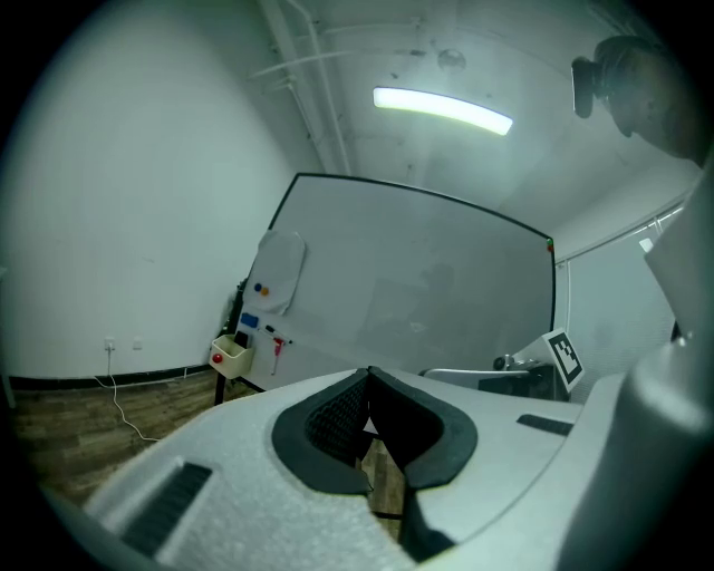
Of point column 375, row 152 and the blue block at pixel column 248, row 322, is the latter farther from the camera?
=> nope
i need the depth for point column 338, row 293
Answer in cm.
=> I'd estimate 54.0 centimeters.
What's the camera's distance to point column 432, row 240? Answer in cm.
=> Close to 54.9 centimeters.
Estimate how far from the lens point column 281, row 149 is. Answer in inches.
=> Maybe 70.9 inches.
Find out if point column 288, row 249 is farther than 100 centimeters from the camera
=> nope
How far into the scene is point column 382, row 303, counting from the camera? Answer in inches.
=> The depth is 20.5 inches.
